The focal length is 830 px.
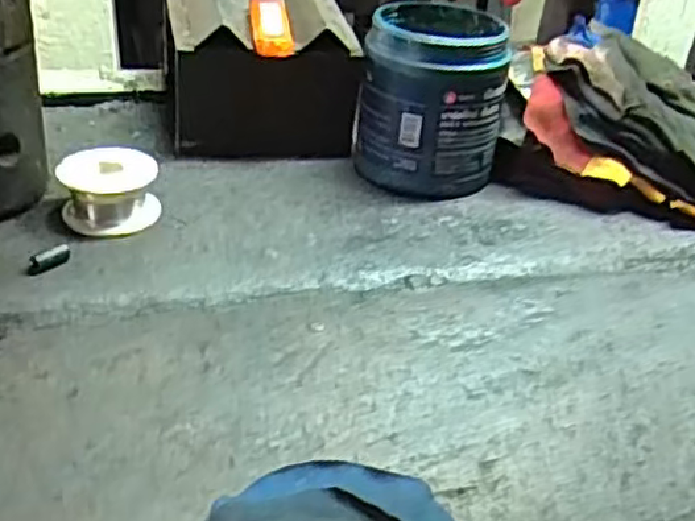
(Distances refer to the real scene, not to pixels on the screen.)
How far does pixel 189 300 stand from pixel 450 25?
0.876ft

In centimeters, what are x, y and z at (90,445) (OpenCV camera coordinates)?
(-10.7, 7.7, 35.1)

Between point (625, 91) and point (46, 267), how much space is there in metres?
0.367

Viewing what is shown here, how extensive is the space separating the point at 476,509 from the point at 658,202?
0.287 metres

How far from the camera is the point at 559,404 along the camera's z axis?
1.266 ft

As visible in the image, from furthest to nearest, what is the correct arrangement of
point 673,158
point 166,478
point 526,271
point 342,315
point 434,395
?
point 673,158 → point 526,271 → point 342,315 → point 434,395 → point 166,478

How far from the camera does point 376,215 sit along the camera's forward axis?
51.6cm

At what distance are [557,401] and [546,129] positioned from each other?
0.721 ft

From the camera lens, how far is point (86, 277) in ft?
1.430

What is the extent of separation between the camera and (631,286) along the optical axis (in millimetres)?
479

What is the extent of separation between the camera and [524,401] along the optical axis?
15.16 inches

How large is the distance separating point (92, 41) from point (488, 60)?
1.325 feet

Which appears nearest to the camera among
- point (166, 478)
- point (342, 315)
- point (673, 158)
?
point (166, 478)

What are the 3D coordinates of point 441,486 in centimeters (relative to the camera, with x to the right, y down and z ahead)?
(3.9, 9.3, 33.8)

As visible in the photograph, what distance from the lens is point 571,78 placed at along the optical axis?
54.1 cm

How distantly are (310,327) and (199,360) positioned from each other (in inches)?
2.26

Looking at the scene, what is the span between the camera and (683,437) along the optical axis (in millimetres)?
373

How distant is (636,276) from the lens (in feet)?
1.608

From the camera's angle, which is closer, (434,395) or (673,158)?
(434,395)

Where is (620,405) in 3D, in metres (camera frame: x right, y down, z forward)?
(0.130, 0.069, 0.389)

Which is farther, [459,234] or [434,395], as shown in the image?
[459,234]

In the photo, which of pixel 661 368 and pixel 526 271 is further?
pixel 526 271

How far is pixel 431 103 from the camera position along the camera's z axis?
20.03 inches
